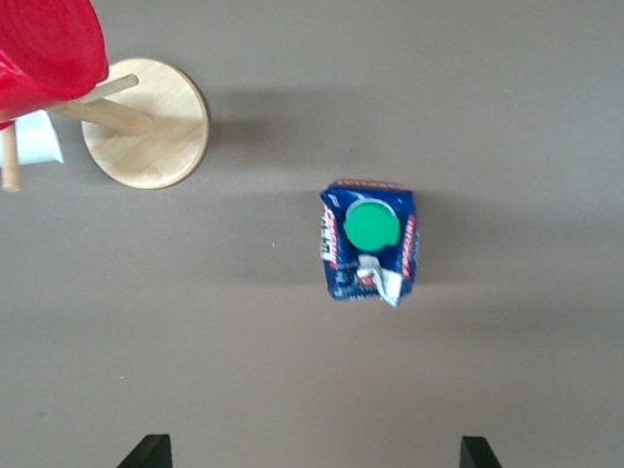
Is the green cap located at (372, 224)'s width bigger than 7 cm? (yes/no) No.
